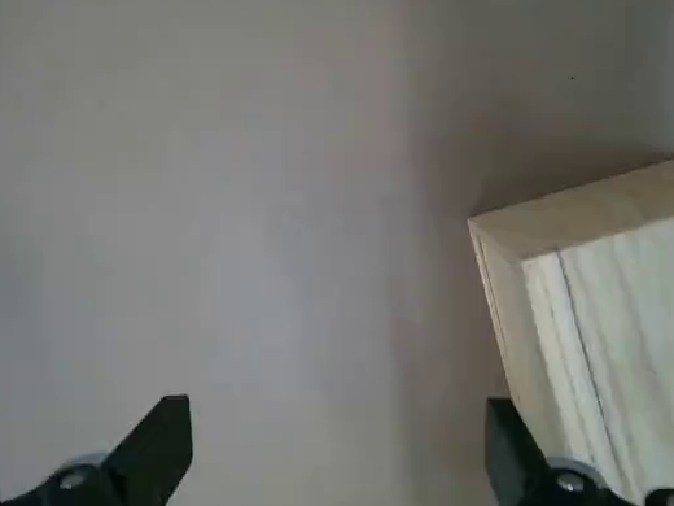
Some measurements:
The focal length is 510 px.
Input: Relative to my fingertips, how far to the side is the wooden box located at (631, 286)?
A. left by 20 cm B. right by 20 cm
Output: B
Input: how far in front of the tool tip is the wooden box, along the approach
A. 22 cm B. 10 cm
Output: A
